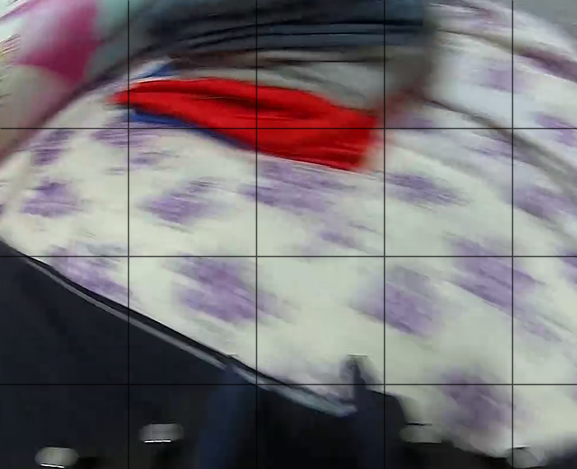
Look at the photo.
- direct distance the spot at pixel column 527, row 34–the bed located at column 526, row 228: 8.9 inches
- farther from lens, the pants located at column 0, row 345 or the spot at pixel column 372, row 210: the spot at pixel column 372, row 210
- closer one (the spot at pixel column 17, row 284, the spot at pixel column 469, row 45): the spot at pixel column 17, row 284
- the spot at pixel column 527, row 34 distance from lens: 11.1 inches
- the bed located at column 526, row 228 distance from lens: 10.0 inches
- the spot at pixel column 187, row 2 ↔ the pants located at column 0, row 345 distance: 11.9 inches
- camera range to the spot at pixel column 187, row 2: 10.3 inches
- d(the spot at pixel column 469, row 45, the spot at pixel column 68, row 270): 16.2 inches
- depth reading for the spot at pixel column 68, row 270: 8.1 inches
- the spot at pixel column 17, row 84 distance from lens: 9.3 inches
